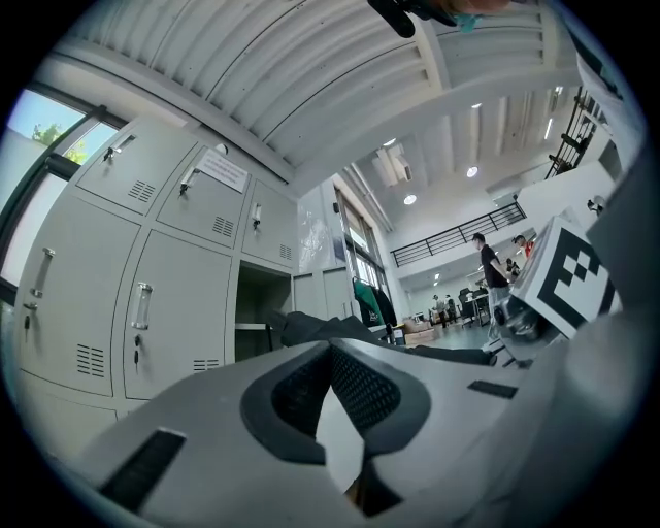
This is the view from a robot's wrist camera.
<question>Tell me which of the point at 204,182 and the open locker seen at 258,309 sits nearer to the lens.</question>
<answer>the point at 204,182</answer>
